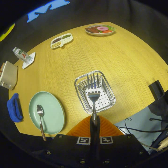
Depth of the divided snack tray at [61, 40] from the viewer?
Looks like 0.439 m.
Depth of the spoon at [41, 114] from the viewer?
Looks like 0.275 m.
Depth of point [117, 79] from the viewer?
Looks like 0.260 m.
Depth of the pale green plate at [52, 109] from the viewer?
Looks like 0.277 m.
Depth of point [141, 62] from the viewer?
Looks like 0.261 m.
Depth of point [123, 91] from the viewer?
Looks like 0.239 m.
